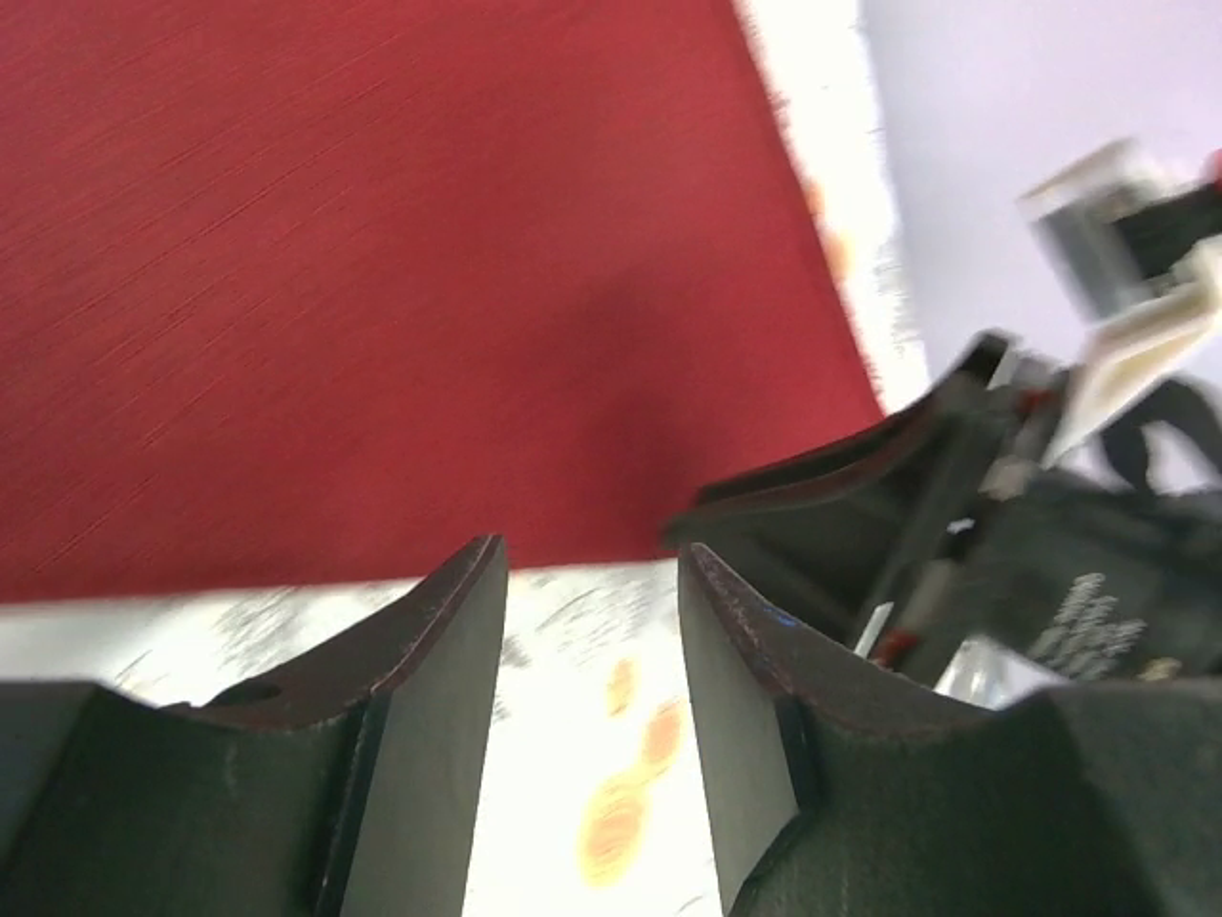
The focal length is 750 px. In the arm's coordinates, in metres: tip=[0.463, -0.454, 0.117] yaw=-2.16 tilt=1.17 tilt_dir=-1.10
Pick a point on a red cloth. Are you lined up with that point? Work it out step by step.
Red cloth: at (375, 281)
Going straight down, the gripper lands at: (357, 540)
Offset right in the picture ≈ 0.000 m
Offset up in the picture ≈ 0.071 m
Picture right, in the arm's axes = (cos(yaw), sin(yaw)) = (cos(-2.16), sin(-2.16)) = (-0.556, -0.831)
Picture up, in the arm's axes = (-sin(yaw), cos(yaw)) = (0.831, -0.556)
Move = offset right × picture right + offset up × picture up = 0.000 × (-0.556, -0.831) + 0.071 × (0.831, -0.556) = (0.059, -0.039) m
Target = tip + move = (0.463, -0.454) + (0.059, -0.039) = (0.522, -0.493) m
Length of the move = √(0.059² + (-0.039)²) = 0.071 m
Lined up (within 0.02 m)? 0.071 ≥ 0.02, so no
